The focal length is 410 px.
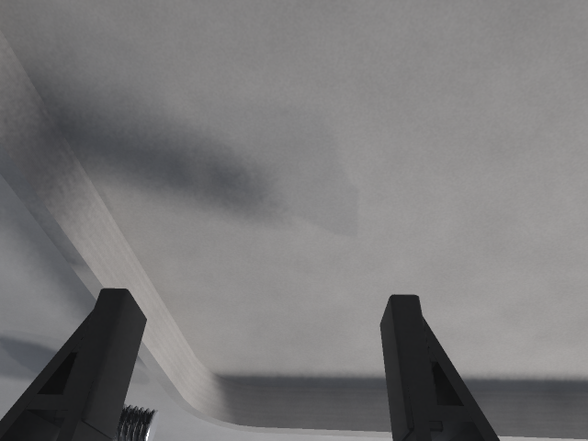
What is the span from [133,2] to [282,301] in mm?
116

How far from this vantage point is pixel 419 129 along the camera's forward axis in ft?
0.369

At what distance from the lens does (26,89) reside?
0.374 feet

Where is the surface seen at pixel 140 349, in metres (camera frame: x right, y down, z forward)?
(-0.062, 0.052, 0.166)

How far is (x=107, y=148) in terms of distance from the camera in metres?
0.128

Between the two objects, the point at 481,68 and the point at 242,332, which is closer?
the point at 481,68

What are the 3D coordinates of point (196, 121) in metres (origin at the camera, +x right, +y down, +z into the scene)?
(-0.028, -0.028, 0.119)

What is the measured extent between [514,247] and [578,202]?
2.3cm

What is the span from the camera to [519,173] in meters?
0.118

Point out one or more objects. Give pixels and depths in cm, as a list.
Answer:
- tray (317,194): 13.1 cm

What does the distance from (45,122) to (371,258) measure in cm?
11.2

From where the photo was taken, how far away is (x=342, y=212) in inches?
5.30

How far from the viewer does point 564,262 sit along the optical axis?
0.138 meters

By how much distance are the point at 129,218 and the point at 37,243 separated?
0.165 ft

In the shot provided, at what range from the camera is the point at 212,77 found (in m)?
0.109

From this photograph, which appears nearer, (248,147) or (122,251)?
(248,147)

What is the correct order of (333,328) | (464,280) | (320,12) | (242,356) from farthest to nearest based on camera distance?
(242,356)
(333,328)
(464,280)
(320,12)

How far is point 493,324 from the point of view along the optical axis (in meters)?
0.164
